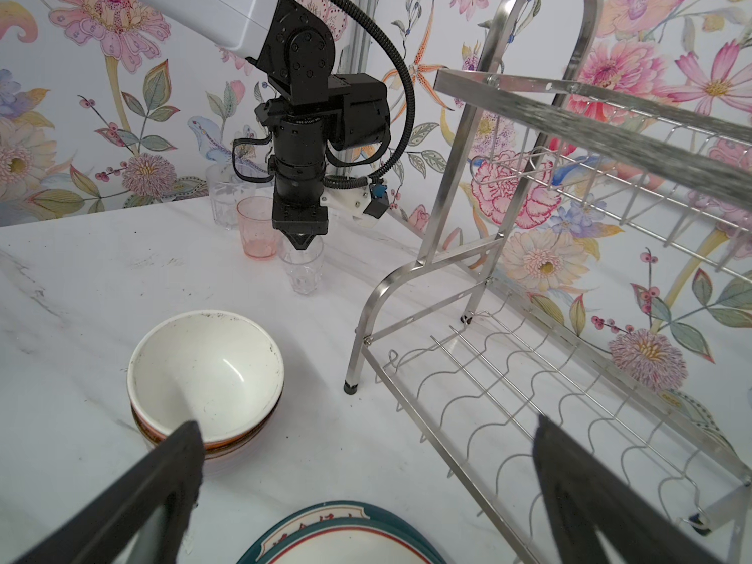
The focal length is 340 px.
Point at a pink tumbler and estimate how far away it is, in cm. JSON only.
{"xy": [256, 229], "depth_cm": 51.5}
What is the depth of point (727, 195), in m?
0.131
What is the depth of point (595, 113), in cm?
49.3
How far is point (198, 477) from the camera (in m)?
0.093
